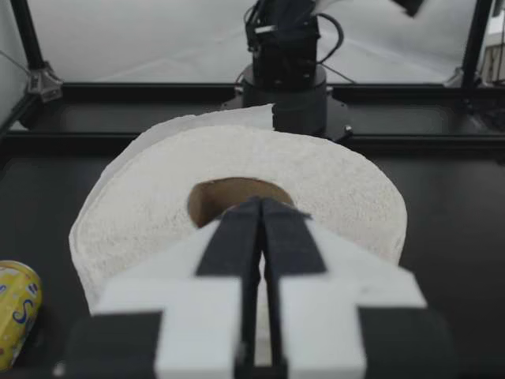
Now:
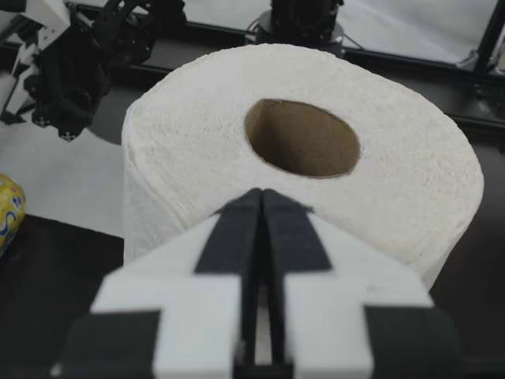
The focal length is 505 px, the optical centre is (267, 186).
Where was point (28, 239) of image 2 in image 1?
[48, 324]
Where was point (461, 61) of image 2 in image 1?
[448, 79]
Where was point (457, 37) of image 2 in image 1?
[439, 58]
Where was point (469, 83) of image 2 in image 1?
[461, 99]
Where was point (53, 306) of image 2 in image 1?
out of view
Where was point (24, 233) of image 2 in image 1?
[43, 318]
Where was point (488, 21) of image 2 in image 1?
[467, 38]
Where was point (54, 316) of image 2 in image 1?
out of view
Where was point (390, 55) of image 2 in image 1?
[378, 86]
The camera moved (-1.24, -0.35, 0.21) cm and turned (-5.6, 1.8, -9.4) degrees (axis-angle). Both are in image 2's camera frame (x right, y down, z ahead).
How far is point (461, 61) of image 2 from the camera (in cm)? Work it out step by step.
In image 1: (448, 79)
Lens distortion: small
With the camera's turn undone = (448, 79) rotated by (5.6, -1.8, 9.4) degrees = (453, 58)
Parallax in x = 453 - 461 = -8 px, too small to triangulate
Estimated depth ≈ 88.3 cm
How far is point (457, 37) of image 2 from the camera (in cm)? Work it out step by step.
In image 1: (439, 58)
Lens distortion: small
With the camera's turn undone = (439, 58) rotated by (5.6, -1.8, 9.4) degrees = (449, 35)
Parallax in x = 449 - 457 = -8 px, too small to triangulate
Estimated depth ≈ 87.7 cm
